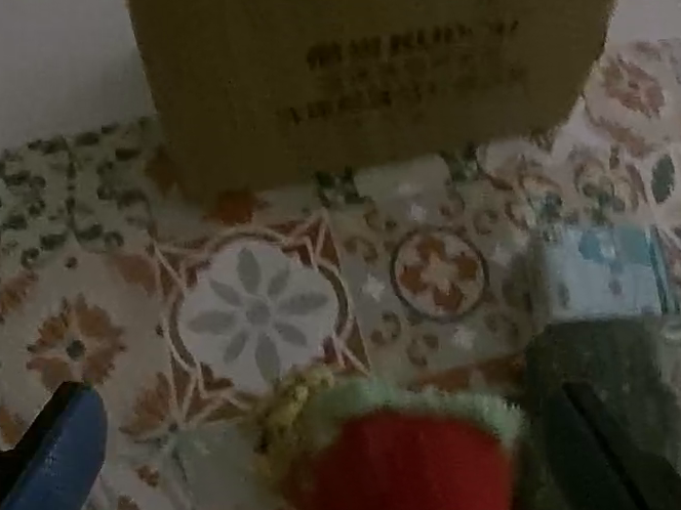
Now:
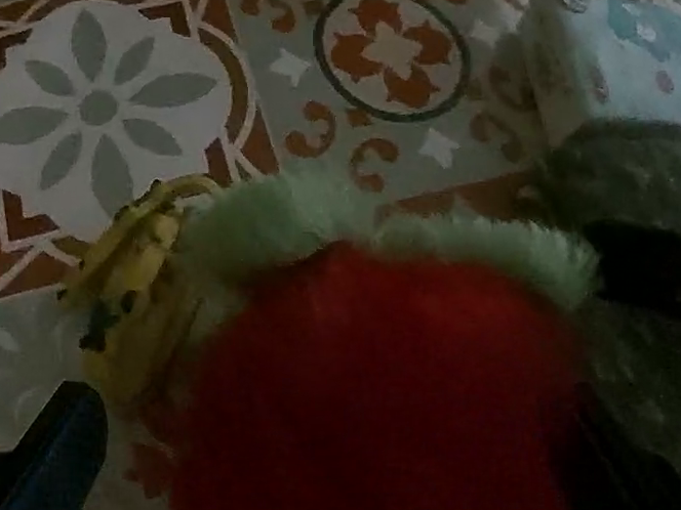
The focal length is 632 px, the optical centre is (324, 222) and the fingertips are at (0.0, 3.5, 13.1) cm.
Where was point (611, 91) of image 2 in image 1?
[572, 299]
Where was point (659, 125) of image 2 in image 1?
[605, 319]
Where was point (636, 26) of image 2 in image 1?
[600, 247]
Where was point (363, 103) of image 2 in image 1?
[418, 311]
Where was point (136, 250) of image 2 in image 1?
[285, 404]
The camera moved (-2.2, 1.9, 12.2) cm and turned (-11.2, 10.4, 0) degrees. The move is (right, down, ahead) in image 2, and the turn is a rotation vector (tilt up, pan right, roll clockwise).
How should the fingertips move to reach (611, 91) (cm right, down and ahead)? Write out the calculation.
Match in image 1: (572, 299)
Lens distortion: significant, but it mostly cancels in the depth
With the camera's turn undone = (572, 299) rotated by (11.2, -10.4, 0) degrees = (446, 174)
Parallax in x = 446 − 611 = -165 px
Pixels from centre = 446 − 324 = 122 px
Depth = (focal length × move right − pixels from centre × move ahead) ÷ parallax = (632 × (-2.2) − 122 × 12.2) ÷ (-165) = (-1390.4 − 1488.4) ÷ (-165) = -2878.8 ÷ (-165) = 17.4 cm
Right of the camera ≈ 8.7 cm
Down from the camera ≈ -4.0 cm
Offset = (right, down, depth) − fingertips = (8.7, -4.0, 17.4) − (0.0, 3.5, 13.1) = (8.7, -7.5, 4.3) cm
Would closing now pinch that exact spot? no
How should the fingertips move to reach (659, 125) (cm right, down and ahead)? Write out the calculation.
Match in image 1: (605, 319)
Lens distortion: significant, but it mostly cancels in the depth
With the camera's turn undone = (605, 319) rotated by (11.2, -10.4, 0) degrees = (474, 192)
Parallax in x = 474 − 659 = -185 px
Pixels from centre = 474 − 324 = 150 px
Depth = (focal length × move right − pixels from centre × move ahead) ÷ parallax = (632 × (-2.2) − 150 × 12.2) ÷ (-185) = (-1390.4 − 1830) ÷ (-185) = -3220.4 ÷ (-185) = 17.4 cm
Right of the camera ≈ 10.4 cm
Down from the camera ≈ -3.0 cm
Offset = (right, down, depth) − fingertips = (10.4, -3.0, 17.4) − (0.0, 3.5, 13.1) = (10.4, -6.5, 4.3) cm
Would closing now pinch that exact spot? no
